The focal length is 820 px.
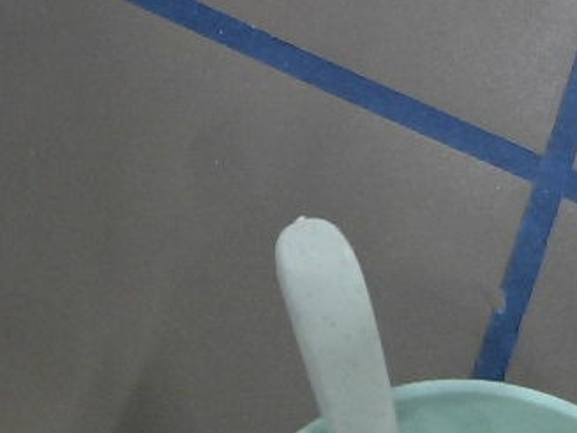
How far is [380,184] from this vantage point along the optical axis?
0.250 m

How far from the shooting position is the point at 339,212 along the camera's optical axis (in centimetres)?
24.7

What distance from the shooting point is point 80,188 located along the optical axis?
0.237 metres

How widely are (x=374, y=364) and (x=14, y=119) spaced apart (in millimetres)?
126

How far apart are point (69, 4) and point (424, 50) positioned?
11.2 cm

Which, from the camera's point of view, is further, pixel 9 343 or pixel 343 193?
pixel 343 193

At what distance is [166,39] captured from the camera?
0.249 m

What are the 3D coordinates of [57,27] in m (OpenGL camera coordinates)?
(-0.070, 0.057, -0.245)

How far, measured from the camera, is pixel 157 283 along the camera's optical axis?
23.6cm

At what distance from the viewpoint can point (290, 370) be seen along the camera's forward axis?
237 mm

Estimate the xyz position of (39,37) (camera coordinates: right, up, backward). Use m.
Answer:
(-0.075, 0.054, -0.243)

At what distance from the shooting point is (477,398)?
0.201 meters

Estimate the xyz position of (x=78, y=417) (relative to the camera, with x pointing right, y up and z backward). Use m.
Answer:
(-0.057, -0.054, -0.227)

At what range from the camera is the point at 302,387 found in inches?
9.29

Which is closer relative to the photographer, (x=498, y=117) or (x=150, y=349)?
(x=150, y=349)

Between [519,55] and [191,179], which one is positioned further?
[519,55]

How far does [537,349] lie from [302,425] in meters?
0.073

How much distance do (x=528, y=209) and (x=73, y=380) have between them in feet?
0.471

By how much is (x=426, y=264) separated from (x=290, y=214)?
0.142ft

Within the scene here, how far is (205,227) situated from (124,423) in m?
0.058

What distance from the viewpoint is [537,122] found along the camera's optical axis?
10.28 inches
